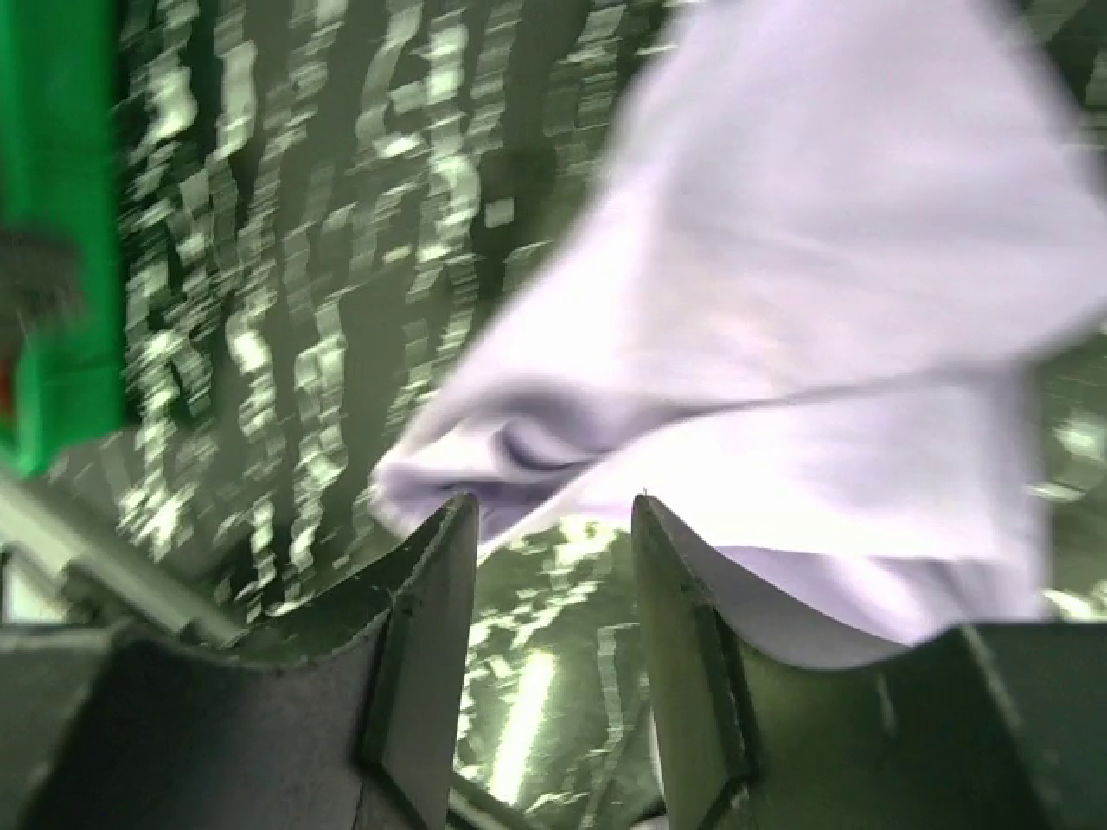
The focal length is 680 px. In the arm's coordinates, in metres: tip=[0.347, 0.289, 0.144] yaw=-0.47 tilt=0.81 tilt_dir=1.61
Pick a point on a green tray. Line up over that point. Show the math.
Green tray: pixel (59, 185)
Spot straight below the gripper: (673, 438)
Offset right in the image ≈ -0.355 m
Offset up in the image ≈ 0.110 m
Image right, in the arm's axes = (cos(yaw), sin(yaw)) = (cos(-0.47), sin(-0.47)) = (0.892, -0.453)
Image up, in the arm's axes = (-sin(yaw), cos(yaw)) = (0.453, 0.892)
Move = offset right * image right + offset up * image up = -0.355 * (0.892, -0.453) + 0.110 * (0.453, 0.892) = (-0.267, 0.259) m
New position = tip + move = (0.347, 0.289) + (-0.267, 0.259) = (0.080, 0.548) m
Length of the move = sqrt((-0.267)^2 + 0.259^2) = 0.372 m
Lined up before moving (within 0.02 m)? 0.372 >= 0.02, so no
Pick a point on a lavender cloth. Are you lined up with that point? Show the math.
Lavender cloth: pixel (843, 223)
Spot straight below the gripper: (673, 438)
Offset right in the image ≈ 0.048 m
Offset up in the image ≈ 0.067 m
Image right, in the arm's axes = (cos(yaw), sin(yaw)) = (cos(-0.47), sin(-0.47)) = (0.892, -0.453)
Image up, in the arm's axes = (-sin(yaw), cos(yaw)) = (0.453, 0.892)
Move = offset right * image right + offset up * image up = 0.048 * (0.892, -0.453) + 0.067 * (0.453, 0.892) = (0.073, 0.038) m
New position = tip + move = (0.347, 0.289) + (0.073, 0.038) = (0.420, 0.327) m
Length of the move = sqrt(0.073^2 + 0.038^2) = 0.082 m
Lined up (within 0.02 m)? 0.082 >= 0.02, so no
